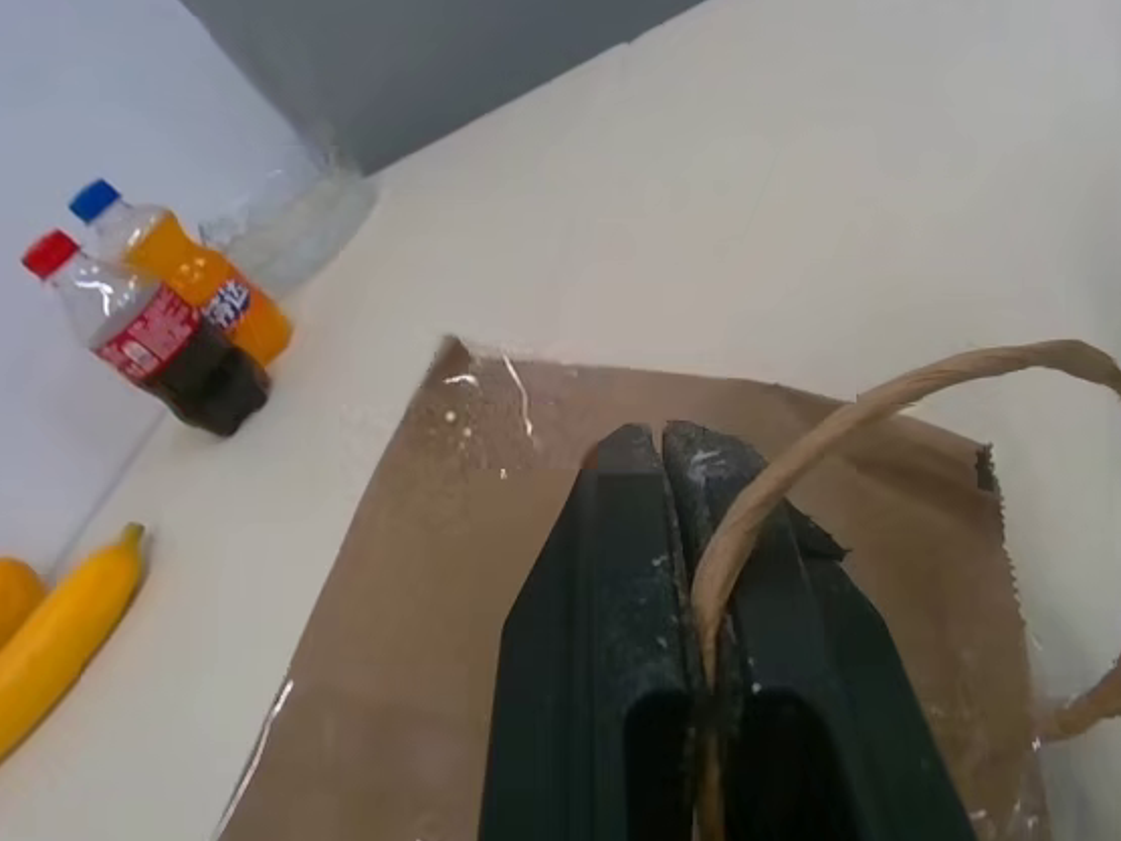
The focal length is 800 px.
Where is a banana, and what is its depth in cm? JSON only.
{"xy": [61, 635], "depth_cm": 41.6}
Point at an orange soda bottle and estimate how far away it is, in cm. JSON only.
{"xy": [142, 239], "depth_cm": 50.9}
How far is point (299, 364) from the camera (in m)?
0.54
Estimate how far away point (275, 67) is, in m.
0.78
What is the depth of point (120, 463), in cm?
59.5
